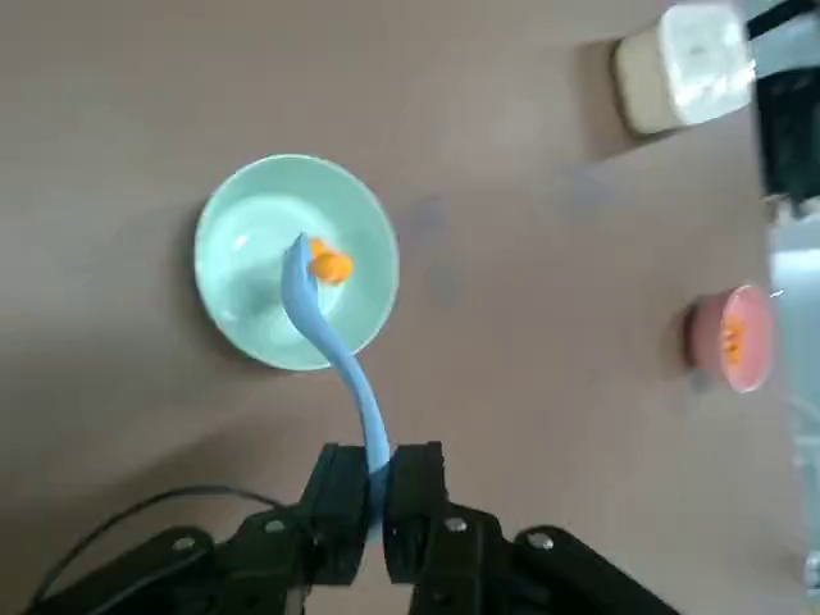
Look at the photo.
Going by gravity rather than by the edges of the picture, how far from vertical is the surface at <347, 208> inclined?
around 20 degrees
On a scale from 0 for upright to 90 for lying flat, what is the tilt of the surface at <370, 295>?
around 18 degrees
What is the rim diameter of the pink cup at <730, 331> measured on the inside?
around 127mm
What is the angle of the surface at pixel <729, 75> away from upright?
around 84 degrees
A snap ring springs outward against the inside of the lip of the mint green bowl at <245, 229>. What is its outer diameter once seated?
around 113mm
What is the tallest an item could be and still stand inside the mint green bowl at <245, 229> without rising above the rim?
around 43mm
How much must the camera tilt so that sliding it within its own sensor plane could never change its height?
around 36 degrees
